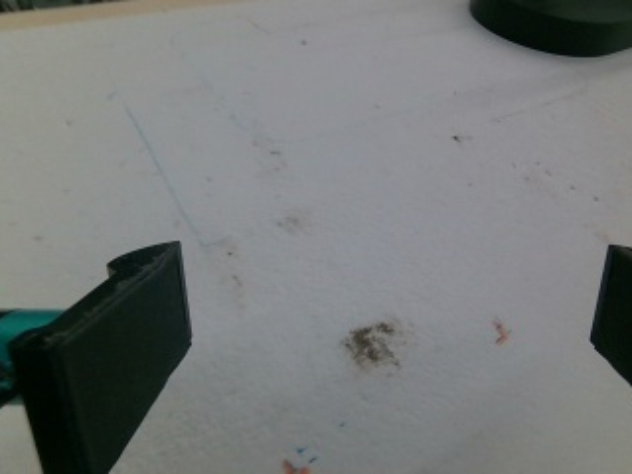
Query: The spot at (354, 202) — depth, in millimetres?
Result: 224 mm from the camera.
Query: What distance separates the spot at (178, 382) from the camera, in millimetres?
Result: 157 mm.
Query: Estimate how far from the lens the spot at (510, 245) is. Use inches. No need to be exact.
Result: Roughly 8 in.
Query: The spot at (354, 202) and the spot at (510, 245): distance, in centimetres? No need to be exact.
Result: The distance is about 8 cm.
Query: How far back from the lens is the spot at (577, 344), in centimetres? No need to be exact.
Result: The camera is 17 cm from the spot at (577, 344).
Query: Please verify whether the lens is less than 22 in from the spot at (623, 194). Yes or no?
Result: Yes
